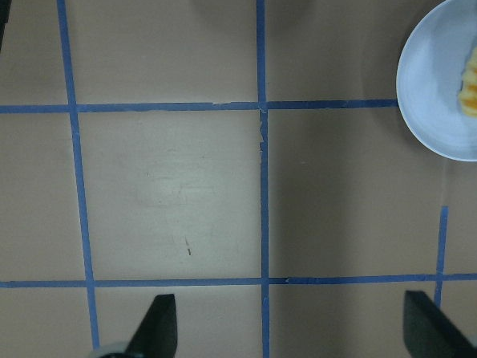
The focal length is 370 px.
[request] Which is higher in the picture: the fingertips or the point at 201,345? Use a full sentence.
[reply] The fingertips are higher in the picture.
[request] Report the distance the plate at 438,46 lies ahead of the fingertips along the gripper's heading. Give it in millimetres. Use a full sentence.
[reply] The gripper's remaining advance to be level with the plate at 438,46 is 320 millimetres.
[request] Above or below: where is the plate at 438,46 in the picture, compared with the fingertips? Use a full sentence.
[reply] The plate at 438,46 appears above the fingertips in the picture.
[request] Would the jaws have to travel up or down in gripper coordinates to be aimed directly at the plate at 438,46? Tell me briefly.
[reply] Go up.
